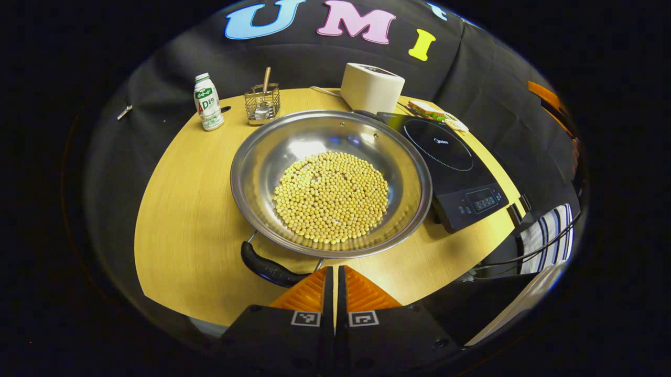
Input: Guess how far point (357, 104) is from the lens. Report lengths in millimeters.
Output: 417 mm
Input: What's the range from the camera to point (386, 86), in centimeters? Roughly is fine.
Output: 34 cm
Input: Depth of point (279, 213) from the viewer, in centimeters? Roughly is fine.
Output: 21 cm
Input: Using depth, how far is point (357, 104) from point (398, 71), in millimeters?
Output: 586 mm
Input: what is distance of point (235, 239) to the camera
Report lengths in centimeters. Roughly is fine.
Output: 19 cm
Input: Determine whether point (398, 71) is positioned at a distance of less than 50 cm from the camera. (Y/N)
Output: N
